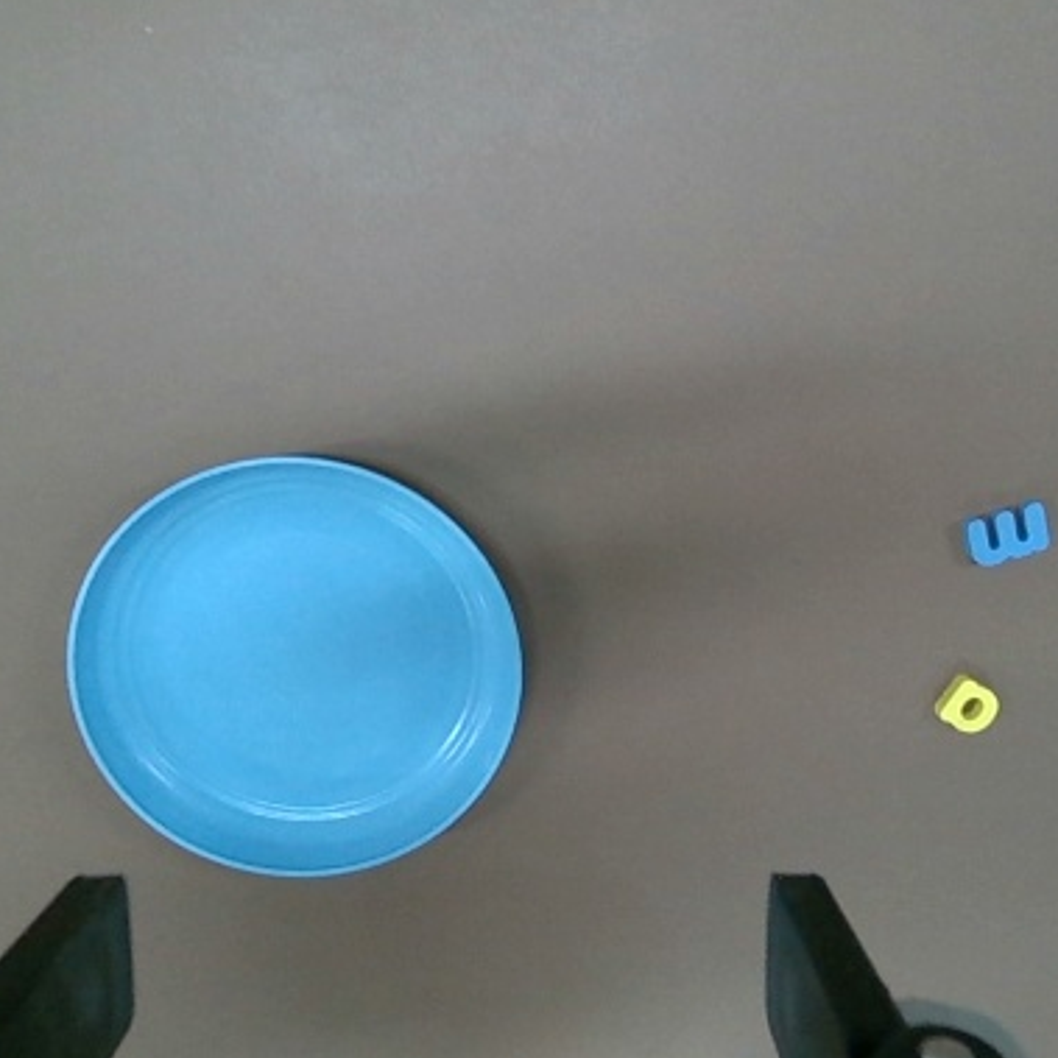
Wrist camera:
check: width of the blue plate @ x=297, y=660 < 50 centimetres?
Yep
